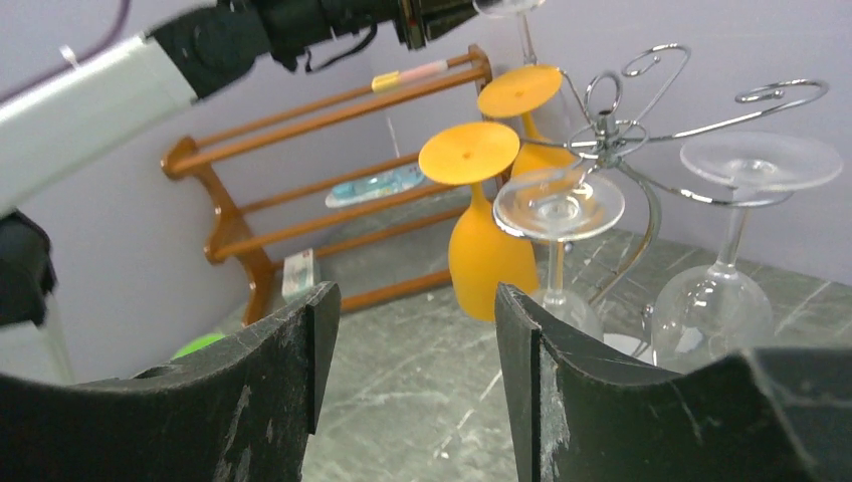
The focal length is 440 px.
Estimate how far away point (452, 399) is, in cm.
54.7
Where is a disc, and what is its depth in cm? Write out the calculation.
Location: (471, 151)
Edge pixels: (419, 163), (519, 143)
Apparent span = √((519 − 419)² + (163 − 143)²) = 102 px
Real span ≈ 7.4 cm
Distance = focal length × real span / apparent span = 440 × 7.4 / 102 = 31.9 cm
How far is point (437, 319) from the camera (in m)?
0.660
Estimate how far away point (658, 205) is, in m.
0.348
